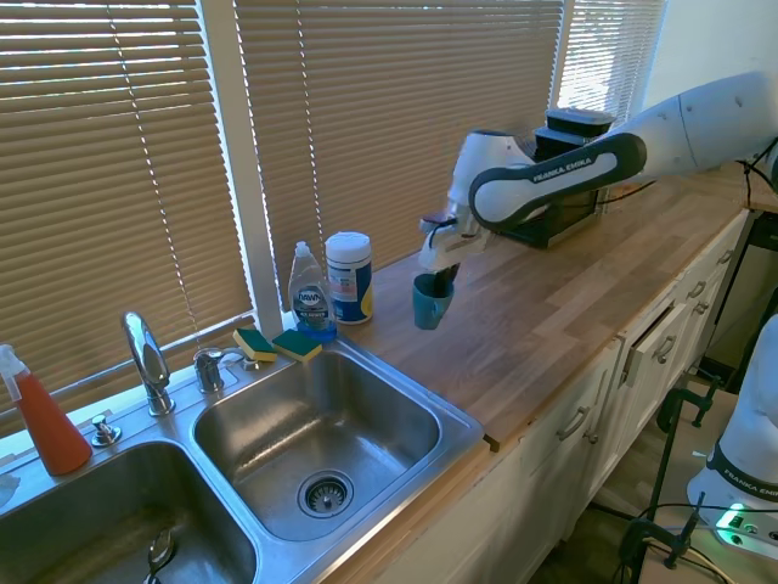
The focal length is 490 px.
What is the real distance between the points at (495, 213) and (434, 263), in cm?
17.1
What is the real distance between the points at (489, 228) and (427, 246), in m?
0.141
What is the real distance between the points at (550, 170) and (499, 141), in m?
0.150
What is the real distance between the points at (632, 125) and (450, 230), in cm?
33.9
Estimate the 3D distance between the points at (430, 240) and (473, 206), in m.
0.123
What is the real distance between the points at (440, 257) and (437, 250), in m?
0.022
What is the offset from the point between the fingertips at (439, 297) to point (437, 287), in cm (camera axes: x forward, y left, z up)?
-1.7, 0.7, 2.0
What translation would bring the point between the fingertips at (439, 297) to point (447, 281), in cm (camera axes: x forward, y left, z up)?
-3.5, -1.4, 3.3
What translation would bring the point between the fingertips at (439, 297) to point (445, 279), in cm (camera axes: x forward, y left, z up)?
-4.4, -0.8, 3.7
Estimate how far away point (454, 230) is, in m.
0.908
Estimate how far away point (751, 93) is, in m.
0.597
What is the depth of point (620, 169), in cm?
67.4
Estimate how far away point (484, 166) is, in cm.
84.9
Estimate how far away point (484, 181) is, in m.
0.767
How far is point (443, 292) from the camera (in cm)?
101.1
